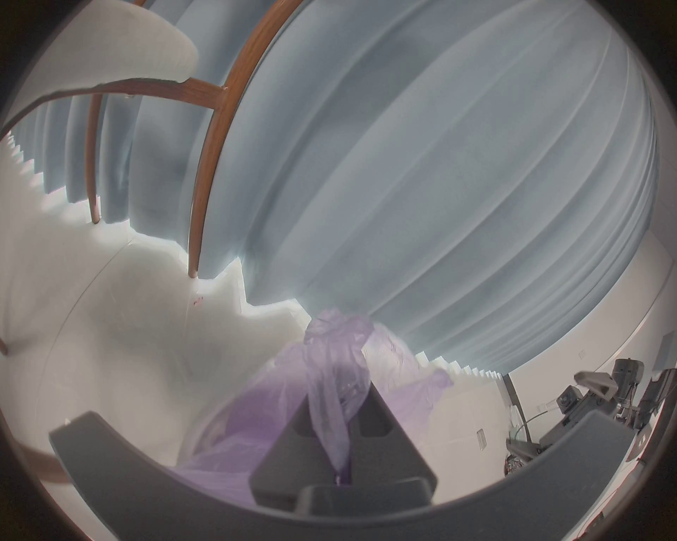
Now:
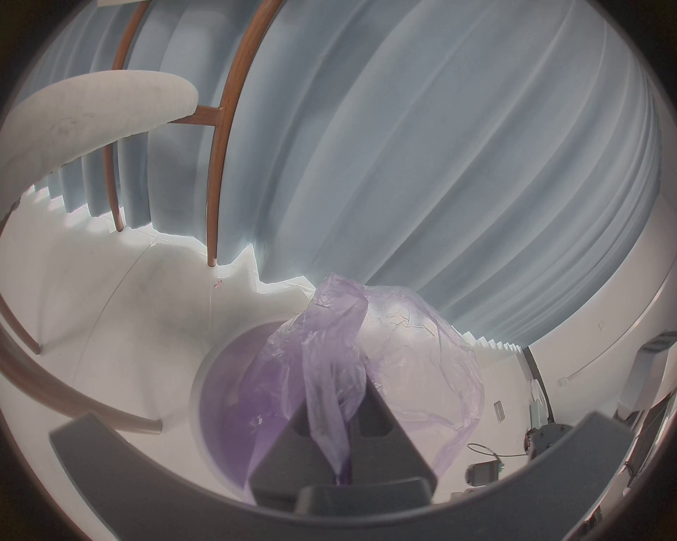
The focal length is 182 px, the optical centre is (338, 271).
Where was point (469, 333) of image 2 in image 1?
[455, 362]
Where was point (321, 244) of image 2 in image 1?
[320, 268]
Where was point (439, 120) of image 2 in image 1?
[472, 151]
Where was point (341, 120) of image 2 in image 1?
[374, 132]
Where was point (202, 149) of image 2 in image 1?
[197, 141]
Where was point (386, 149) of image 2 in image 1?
[410, 173]
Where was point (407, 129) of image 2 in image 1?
[436, 155]
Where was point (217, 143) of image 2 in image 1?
[215, 135]
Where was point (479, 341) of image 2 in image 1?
[464, 370]
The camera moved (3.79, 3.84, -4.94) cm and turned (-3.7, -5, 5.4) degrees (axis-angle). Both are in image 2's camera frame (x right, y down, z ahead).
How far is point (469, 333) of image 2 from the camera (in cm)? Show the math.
Same point in image 1: (455, 362)
Lens distortion: too large to triangulate
Depth: about 88.0 cm
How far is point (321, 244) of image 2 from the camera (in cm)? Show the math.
Same point in image 1: (320, 268)
Lens distortion: small
With the camera's turn undone = (320, 268) rotated by (3.7, 5, -5.4) degrees = (335, 257)
Disparity in x = 335 - 321 = 14 px
Pixels from centre = 335 - 338 = -3 px
Depth = (focal length * move right - pixels from centre * move ahead) / disparity = (182 * 3.79 - (-3) * (-4.94)) / 14 = (689.78 - 14.82) / 14 = 674.96 / 14 = 48.2 cm
